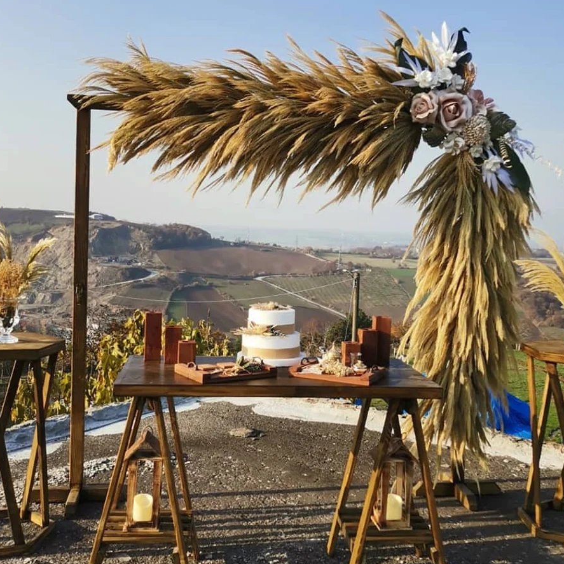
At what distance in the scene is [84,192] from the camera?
349 cm

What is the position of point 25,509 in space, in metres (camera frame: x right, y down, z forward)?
(-1.33, 1.18, 3.37)

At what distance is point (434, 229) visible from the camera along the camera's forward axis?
11.6 feet

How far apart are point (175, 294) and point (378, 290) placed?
7.91ft

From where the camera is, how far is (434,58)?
3390 millimetres

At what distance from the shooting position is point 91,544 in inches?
123

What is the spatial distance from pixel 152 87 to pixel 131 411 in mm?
1717

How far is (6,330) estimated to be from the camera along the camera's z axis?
10.2ft

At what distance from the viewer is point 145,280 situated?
6462mm

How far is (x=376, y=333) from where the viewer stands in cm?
304

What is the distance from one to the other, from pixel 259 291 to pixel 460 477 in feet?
7.16

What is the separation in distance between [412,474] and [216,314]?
10.9 ft

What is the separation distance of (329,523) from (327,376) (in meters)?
1.08

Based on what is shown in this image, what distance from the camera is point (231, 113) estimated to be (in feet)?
10.8

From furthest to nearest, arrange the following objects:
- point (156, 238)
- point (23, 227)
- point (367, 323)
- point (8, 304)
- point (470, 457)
point (156, 238) → point (23, 227) → point (367, 323) → point (470, 457) → point (8, 304)

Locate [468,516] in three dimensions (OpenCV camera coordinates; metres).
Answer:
(1.02, 1.29, 3.56)

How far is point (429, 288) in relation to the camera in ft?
11.8

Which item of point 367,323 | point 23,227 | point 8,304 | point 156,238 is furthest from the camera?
point 156,238

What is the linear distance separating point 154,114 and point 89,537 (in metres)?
2.15

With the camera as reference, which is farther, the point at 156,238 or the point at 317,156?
the point at 156,238

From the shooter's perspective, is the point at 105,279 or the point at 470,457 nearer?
the point at 470,457

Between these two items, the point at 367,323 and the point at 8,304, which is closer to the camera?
the point at 8,304

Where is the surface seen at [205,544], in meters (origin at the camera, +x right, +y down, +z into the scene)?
(-0.37, 1.27, 3.16)
